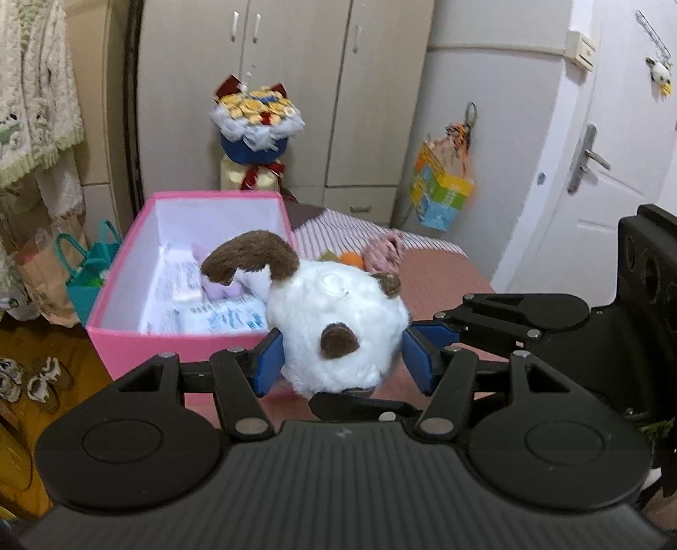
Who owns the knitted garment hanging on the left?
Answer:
I can't tell from the photo who owns it.
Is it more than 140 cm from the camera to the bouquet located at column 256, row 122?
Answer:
no
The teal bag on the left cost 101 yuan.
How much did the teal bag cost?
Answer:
The teal bag cost 101 yuan.
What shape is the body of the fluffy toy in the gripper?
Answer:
Round, like a ball
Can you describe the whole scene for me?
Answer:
A black gripper with blue pads is holding a fluffy white and brown plush toy in a home interior. Behind it are an open pink box with items inside, a bouquet and tall pale cabinets. Clothes hang on the left, and a white door stands on the right.
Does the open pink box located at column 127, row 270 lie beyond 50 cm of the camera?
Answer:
no
